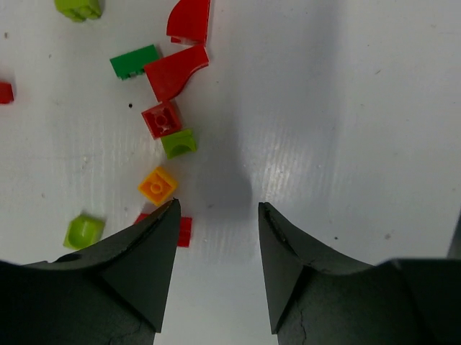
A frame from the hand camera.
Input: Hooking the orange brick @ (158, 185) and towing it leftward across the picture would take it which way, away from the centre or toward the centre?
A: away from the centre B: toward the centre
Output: A
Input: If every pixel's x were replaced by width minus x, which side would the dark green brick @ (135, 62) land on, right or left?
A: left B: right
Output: B
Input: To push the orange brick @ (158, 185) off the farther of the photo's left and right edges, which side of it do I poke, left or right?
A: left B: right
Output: A
